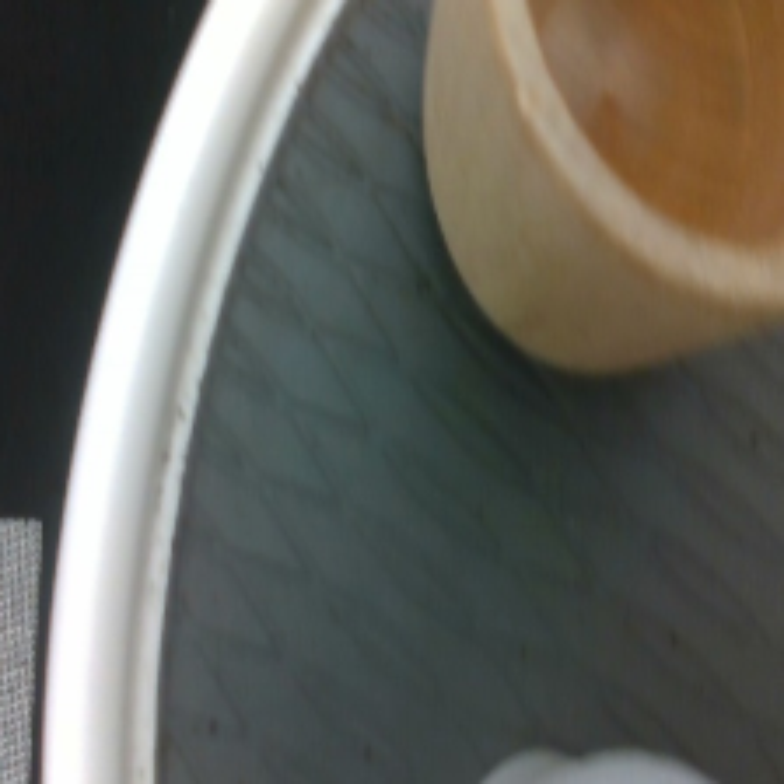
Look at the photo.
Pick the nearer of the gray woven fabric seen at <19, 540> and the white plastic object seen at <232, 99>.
the white plastic object
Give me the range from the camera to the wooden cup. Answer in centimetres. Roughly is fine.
about 11cm
